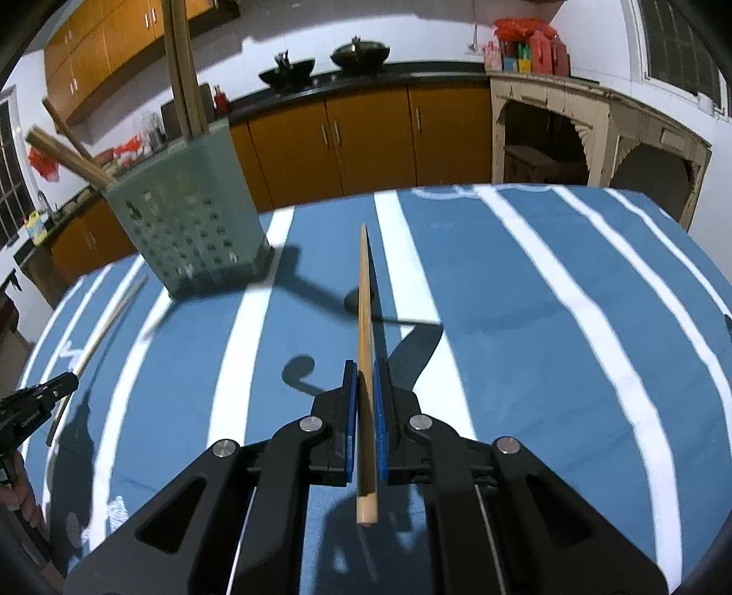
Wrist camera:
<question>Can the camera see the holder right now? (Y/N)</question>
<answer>Y</answer>
